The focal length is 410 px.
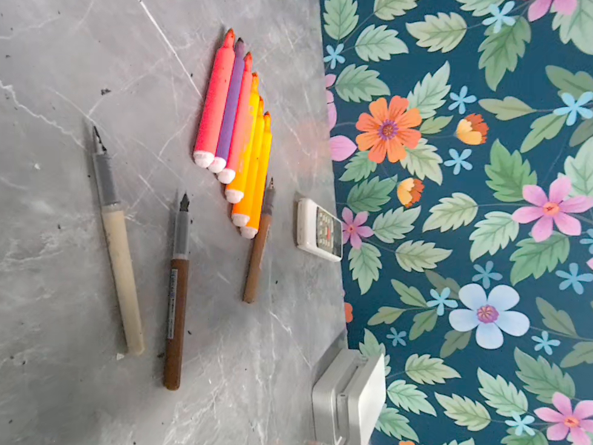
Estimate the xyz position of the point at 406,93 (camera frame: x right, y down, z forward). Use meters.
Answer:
(0.145, -0.171, 0.646)

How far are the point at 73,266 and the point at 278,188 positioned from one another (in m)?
0.277

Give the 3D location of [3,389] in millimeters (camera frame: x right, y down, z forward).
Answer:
(-126, 68, 149)

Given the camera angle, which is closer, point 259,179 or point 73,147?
point 73,147

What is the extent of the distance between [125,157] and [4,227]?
8.9 cm

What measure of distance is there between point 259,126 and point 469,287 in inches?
16.65

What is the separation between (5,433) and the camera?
0.484 ft

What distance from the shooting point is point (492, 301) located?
64.7 cm

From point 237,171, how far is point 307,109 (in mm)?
231

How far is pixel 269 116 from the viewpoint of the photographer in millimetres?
409

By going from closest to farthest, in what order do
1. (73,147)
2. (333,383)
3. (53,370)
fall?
(53,370), (73,147), (333,383)

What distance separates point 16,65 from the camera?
16.8 cm

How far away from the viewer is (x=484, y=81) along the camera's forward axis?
2.011ft

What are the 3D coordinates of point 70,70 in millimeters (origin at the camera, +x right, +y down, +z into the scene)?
(-119, -76, 198)

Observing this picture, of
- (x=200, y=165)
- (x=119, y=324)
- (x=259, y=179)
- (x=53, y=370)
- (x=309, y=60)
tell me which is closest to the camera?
(x=53, y=370)

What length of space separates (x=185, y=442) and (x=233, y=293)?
0.386ft

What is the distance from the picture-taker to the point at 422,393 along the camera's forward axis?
2.297 feet

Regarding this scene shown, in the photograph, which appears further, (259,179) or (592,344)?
(592,344)

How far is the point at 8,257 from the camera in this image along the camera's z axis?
0.156 metres

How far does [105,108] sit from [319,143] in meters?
0.385

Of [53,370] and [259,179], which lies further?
[259,179]

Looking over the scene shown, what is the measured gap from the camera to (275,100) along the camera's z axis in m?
0.449

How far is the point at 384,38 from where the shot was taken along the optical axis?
0.645m
